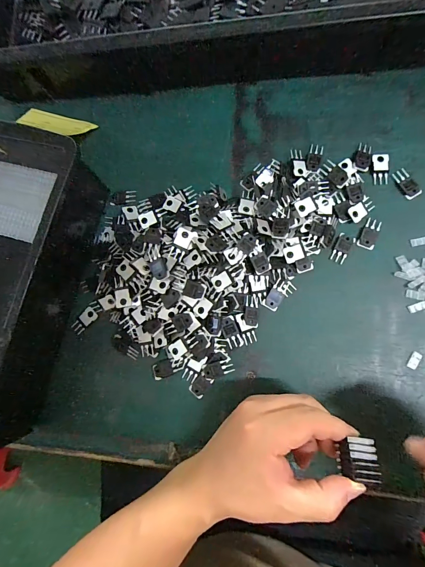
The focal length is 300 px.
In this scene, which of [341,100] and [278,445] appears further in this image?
[341,100]

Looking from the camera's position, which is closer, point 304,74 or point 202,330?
point 202,330

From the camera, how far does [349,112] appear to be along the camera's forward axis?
1.060 ft

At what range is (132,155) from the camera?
13.87 inches

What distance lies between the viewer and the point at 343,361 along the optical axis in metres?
0.289

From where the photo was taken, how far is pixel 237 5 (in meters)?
0.340

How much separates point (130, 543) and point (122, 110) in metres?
0.436

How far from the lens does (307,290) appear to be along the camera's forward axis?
0.299 metres

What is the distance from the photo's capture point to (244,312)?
0.972 feet

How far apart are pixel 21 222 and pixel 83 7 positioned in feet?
0.927

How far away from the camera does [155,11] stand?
355mm

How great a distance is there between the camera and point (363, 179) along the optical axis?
0.305 meters

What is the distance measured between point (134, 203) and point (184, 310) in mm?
137

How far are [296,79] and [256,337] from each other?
0.970ft

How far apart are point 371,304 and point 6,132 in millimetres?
386

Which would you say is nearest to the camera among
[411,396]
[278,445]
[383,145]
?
[278,445]

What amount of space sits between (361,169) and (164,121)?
8.94 inches

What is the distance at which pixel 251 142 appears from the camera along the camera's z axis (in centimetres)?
32.9

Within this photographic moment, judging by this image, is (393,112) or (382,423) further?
(393,112)

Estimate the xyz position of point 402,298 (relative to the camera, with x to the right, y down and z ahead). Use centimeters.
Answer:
(18.2, 1.5, 28.8)

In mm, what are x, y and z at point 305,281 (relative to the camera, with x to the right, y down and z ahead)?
(93, -2, 299)

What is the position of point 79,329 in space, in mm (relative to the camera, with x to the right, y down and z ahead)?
(-142, 49, 322)

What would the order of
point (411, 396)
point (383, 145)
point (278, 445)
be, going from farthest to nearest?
point (383, 145), point (411, 396), point (278, 445)
